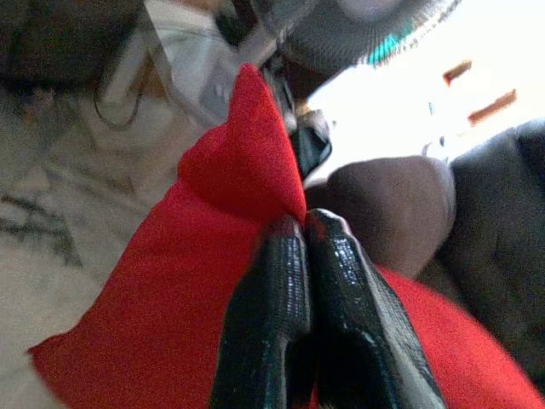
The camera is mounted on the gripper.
Input: Find the distance between the red fabric @ (229, 178) and pixel (123, 169). Use a full sentence.
Output: As the crow flies, the red fabric @ (229, 178) to pixel (123, 169) is 92.3 cm.
Input: Which has the lower depth value, the red fabric @ (229, 178) or pixel (358, 41)? Use a full sentence.
Output: Between the red fabric @ (229, 178) and pixel (358, 41), the one more in the foreground is the red fabric @ (229, 178).
Input: How far away from the viewer does pixel (94, 256) sit? Use a full sentence.
Output: Pixel (94, 256) lies at roughly 80.6 cm from the camera.
Input: Which lies at a shorter distance from the camera: pixel (123, 169) or pixel (178, 80)? Use a full sentence.
Output: Between pixel (123, 169) and pixel (178, 80), the one closer to the camera is pixel (178, 80).
Input: how far away is pixel (178, 80) from pixel (137, 21)
Use a full sentence.
Output: Pixel (137, 21) and pixel (178, 80) sit about 24.0 cm from each other.
